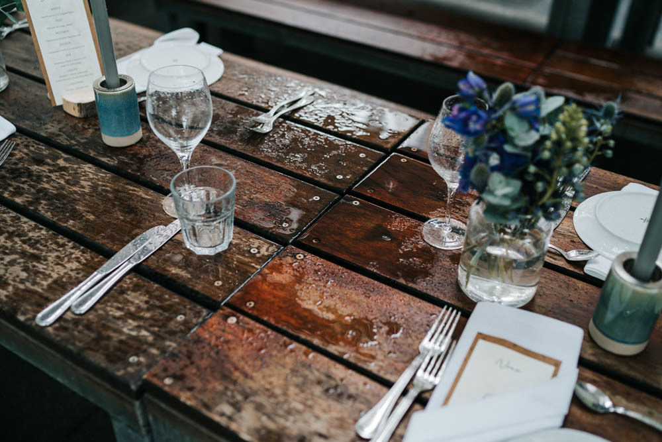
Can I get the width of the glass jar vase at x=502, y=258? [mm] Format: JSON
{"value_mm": 91}
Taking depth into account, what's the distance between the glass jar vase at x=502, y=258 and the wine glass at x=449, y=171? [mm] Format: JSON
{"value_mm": 145}
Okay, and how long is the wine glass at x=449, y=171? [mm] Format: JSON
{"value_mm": 181}
